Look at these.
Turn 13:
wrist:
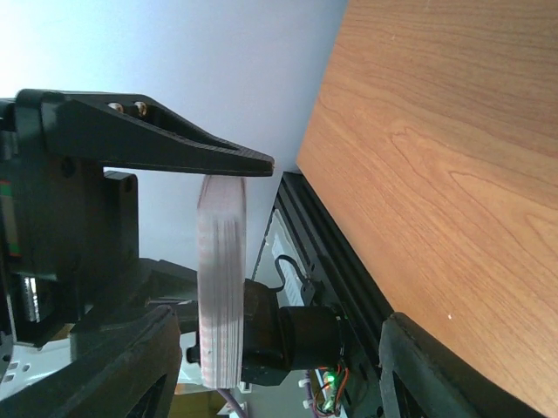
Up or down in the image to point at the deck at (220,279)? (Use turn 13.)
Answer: up
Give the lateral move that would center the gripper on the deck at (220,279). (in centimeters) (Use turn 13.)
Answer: 1.8 left
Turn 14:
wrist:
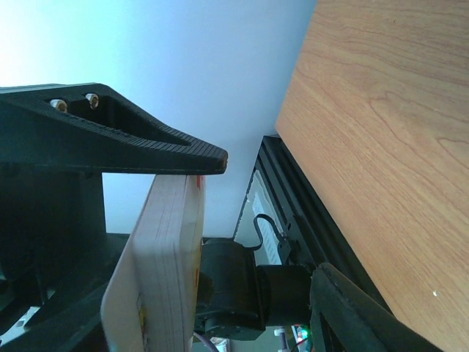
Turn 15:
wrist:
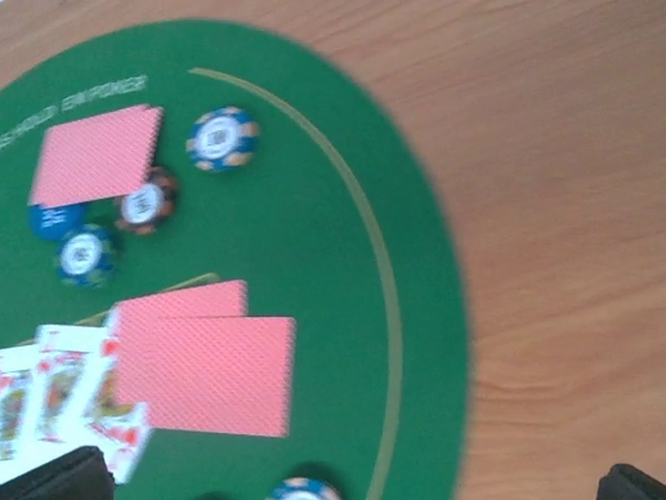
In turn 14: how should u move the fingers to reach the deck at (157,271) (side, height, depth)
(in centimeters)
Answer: 2.0 left, 2.0 up, 1.8 back
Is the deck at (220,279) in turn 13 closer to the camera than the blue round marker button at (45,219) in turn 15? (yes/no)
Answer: Yes
